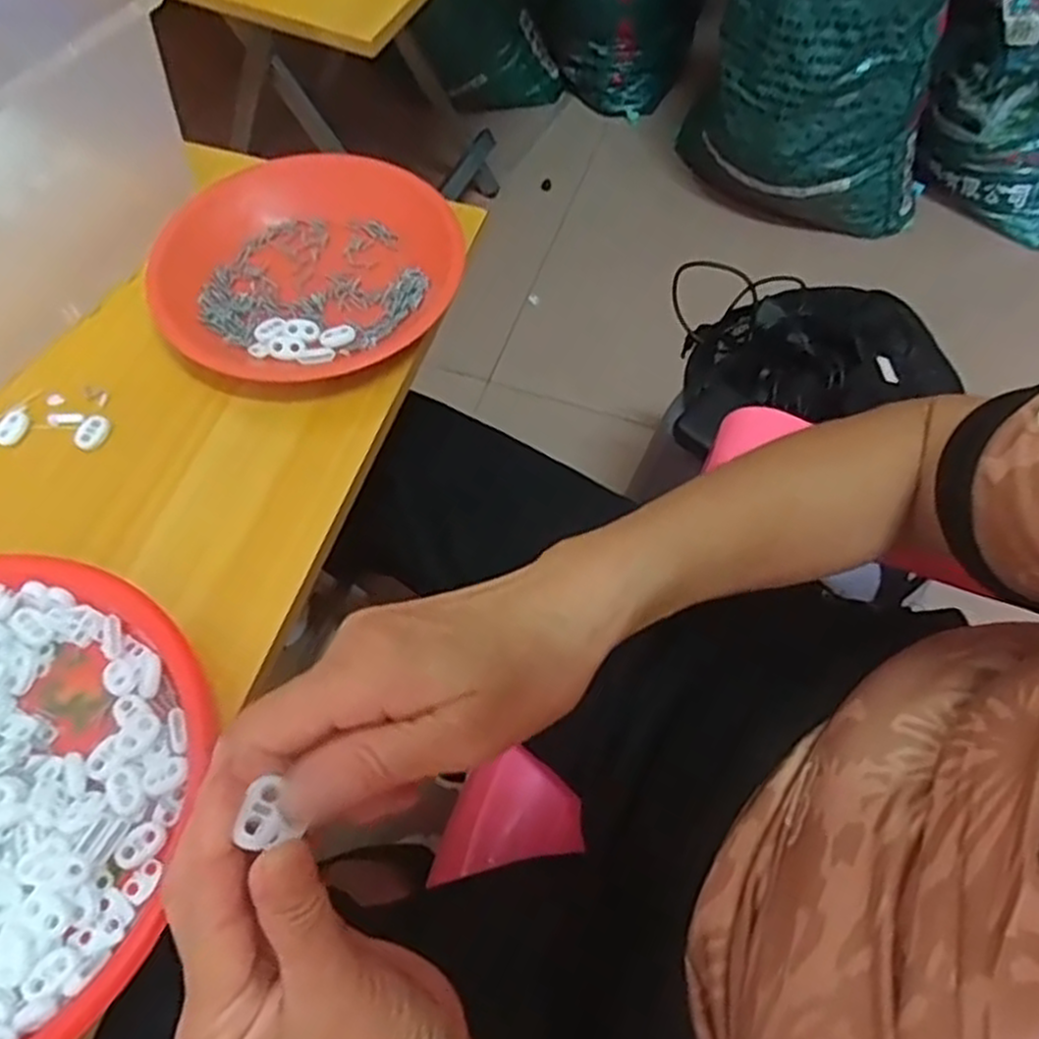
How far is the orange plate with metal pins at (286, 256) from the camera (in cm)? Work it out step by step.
Endpoints: (145, 266), (466, 264)
Physical size ~ 21.3 cm
Size in pixels = sqrt((466 - 145)**2 + (266 - 264)**2) = 321 px
Focal length ~ 770 px
Distance = focal length * physical size / size in pixels = 770 * 21.3 / 321 = 51.1 cm
